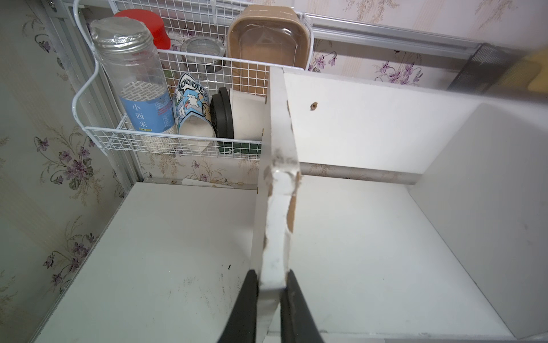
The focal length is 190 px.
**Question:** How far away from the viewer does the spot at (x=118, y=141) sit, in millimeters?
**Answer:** It's about 292 millimeters away.

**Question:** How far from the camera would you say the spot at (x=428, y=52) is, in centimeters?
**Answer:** That's 36.3 centimeters.

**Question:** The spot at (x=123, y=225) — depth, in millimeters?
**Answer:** Roughly 420 millimeters.

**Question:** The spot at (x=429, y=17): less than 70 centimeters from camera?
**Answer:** Yes

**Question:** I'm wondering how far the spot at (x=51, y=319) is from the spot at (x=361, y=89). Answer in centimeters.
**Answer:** It's about 52.2 centimeters.

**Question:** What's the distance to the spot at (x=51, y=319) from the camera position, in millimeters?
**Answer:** Depth: 298 millimeters.

